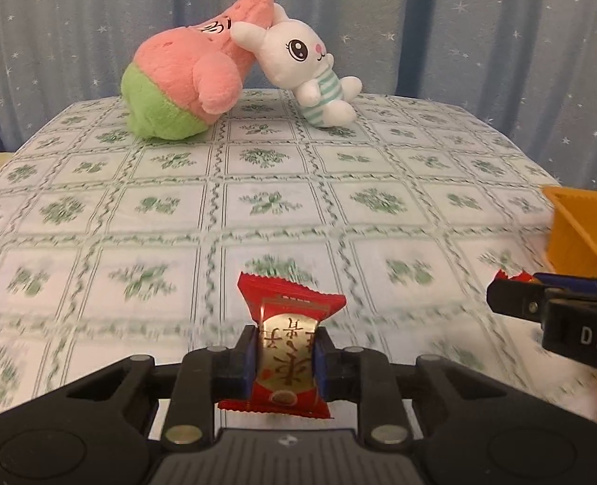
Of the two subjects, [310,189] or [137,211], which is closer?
[137,211]

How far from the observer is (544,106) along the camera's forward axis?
0.665 meters

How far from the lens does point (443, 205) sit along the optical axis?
345 millimetres

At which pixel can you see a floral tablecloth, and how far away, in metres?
[268, 205], 0.317 metres

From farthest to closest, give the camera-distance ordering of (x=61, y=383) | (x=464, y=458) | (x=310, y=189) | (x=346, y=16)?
(x=346, y=16) > (x=310, y=189) > (x=61, y=383) > (x=464, y=458)

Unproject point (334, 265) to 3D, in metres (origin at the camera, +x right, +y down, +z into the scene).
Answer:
(0.027, 0.017, 0.269)

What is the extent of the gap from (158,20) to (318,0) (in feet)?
1.186

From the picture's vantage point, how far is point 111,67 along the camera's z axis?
2.269ft

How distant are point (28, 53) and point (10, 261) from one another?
87.2 centimetres

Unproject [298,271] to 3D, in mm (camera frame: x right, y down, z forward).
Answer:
(0, 22, 261)

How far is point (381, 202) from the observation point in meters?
0.335

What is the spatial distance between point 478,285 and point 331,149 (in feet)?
0.785

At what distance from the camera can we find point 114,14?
604mm

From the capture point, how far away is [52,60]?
68.0cm

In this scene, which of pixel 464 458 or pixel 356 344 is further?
pixel 356 344

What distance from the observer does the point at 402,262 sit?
0.278 meters

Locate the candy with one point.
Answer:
[522, 277]

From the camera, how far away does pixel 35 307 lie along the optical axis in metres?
0.205

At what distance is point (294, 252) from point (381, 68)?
1.676ft

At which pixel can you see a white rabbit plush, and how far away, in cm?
[305,68], 40.2 cm
